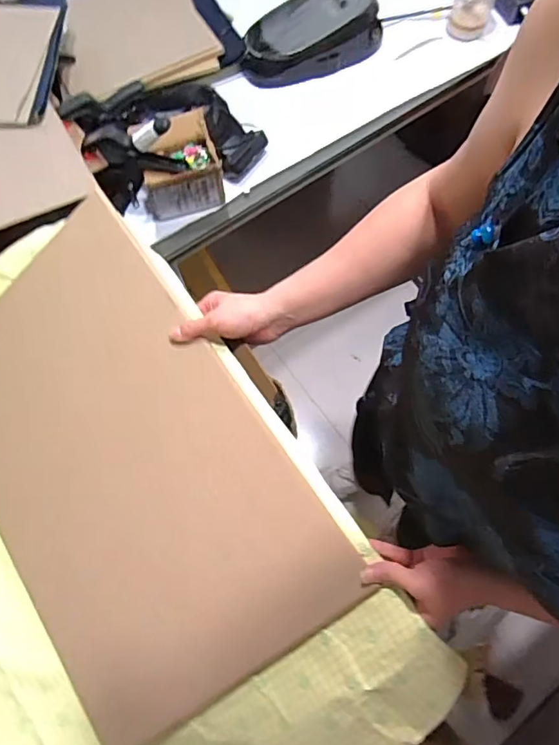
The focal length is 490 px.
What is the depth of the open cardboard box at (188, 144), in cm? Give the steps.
Edges: (183, 113), (183, 218)
Physical span ≈ 18.8 cm
Span in pixels = 218 - 113 = 105 px
Distance = focal length * physical span / span in pixels = 490 * 18.8 / 105 = 87.7 cm
